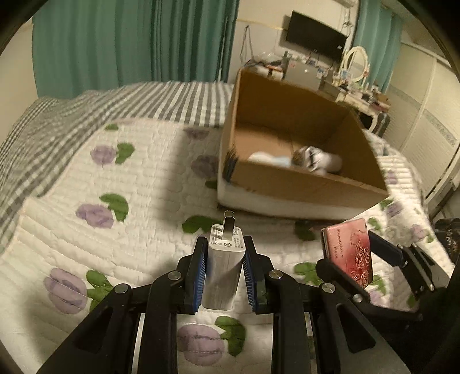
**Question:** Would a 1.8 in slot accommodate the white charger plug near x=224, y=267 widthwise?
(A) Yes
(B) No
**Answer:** A

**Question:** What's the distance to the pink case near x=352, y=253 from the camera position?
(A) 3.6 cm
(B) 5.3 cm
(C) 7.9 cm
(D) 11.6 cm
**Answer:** D

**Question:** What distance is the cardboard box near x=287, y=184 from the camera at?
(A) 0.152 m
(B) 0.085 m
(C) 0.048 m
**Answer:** A

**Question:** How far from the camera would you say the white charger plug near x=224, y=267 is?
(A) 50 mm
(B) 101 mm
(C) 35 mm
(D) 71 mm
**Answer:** B

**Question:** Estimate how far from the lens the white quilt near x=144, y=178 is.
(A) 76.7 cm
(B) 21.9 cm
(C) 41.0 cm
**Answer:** B

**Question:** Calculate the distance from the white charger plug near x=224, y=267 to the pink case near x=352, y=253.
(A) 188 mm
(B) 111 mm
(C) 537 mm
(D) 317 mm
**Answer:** B

